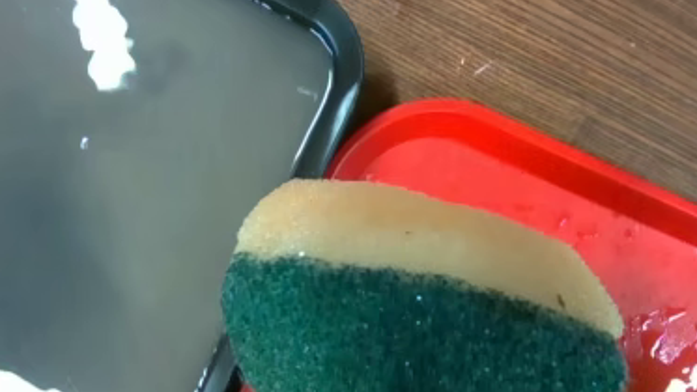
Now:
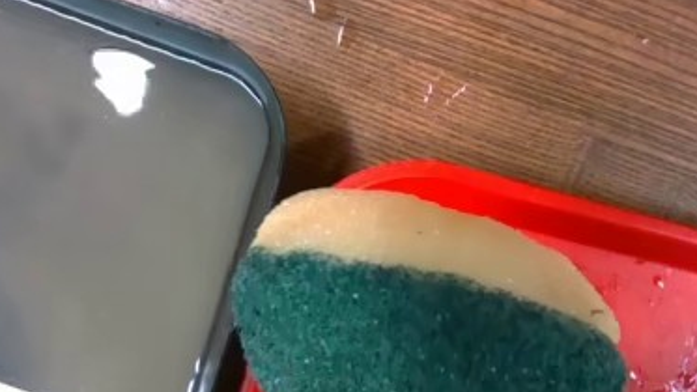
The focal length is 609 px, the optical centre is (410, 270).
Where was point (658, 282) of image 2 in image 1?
[628, 235]
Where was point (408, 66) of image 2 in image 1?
[447, 41]
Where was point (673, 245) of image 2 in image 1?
[640, 206]
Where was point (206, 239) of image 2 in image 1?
[271, 162]
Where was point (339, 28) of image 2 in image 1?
[397, 5]
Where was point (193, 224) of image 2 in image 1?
[262, 148]
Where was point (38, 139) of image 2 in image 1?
[146, 62]
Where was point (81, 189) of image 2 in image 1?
[175, 108]
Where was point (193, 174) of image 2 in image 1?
[267, 107]
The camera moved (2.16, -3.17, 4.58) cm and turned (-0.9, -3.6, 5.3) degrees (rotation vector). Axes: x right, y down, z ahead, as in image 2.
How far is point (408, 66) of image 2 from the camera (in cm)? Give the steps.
In image 1: (447, 41)
Lens distortion: small
Corrected for the turn = (447, 41) rotated by (0.9, 3.6, -5.3) degrees = (464, 25)
Shift in x = 464 - 408 = 56 px
Pixels from centre = 464 - 410 = 54 px
Depth = (focal length × move right - pixels from centre × move ahead) / shift = (609 × 2.16 - 54 × 4.58) / 56 = (1315.44 - 247.32) / 56 = 1068.12 / 56 = 19.1 cm
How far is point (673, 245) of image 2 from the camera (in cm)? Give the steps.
In image 1: (640, 206)
Lens distortion: small
Corrected for the turn = (640, 206) rotated by (0.9, 3.6, -5.3) degrees = (678, 171)
Shift in y = 171 - 245 = -74 px
Pixels from centre = 171 - 270 = -99 px
Depth = (focal length × move down - pixels from centre × move ahead) / shift = (609 × (-3.17) - (-99) × 4.58) / (-74) = (-1930.53 - (-453.42)) / (-74) = -1477.11 / (-74) = 20.0 cm
